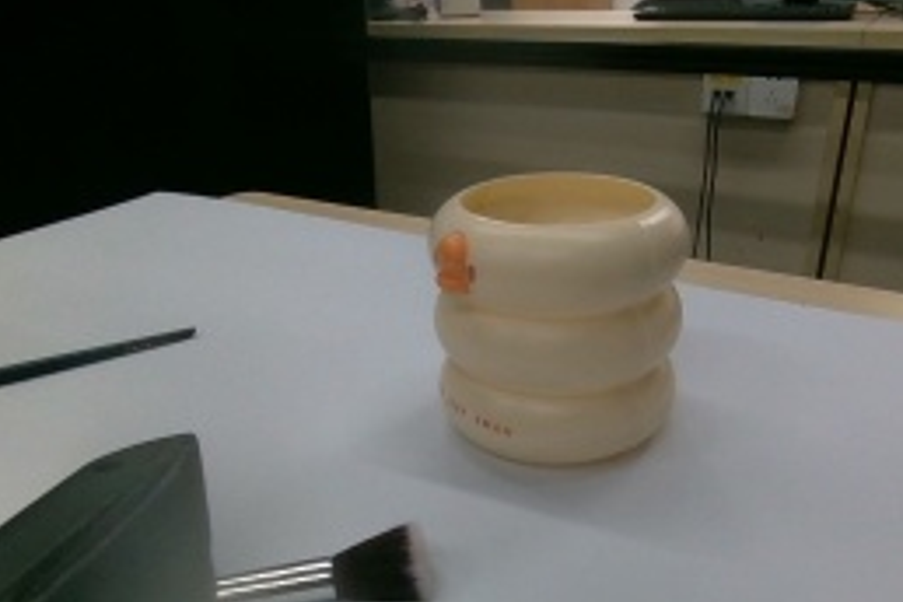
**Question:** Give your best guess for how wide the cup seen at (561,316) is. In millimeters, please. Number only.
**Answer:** 95

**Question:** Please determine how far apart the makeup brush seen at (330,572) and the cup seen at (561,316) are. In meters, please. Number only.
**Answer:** 0.117

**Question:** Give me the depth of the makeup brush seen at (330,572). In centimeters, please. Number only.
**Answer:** 24.0

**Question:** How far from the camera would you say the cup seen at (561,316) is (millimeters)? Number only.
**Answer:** 271

